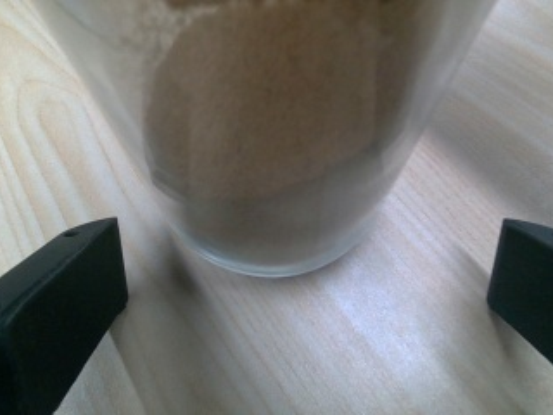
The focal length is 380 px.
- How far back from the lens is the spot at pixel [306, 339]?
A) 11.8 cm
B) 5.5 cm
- A
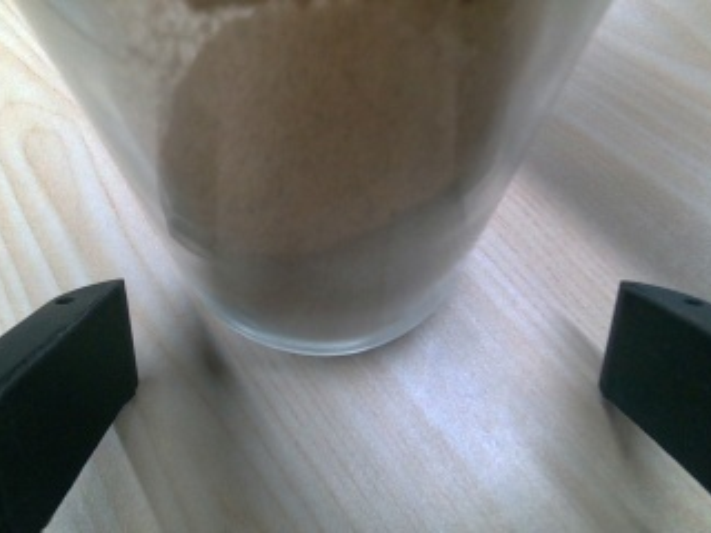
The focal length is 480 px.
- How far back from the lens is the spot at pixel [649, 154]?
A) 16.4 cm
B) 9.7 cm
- A
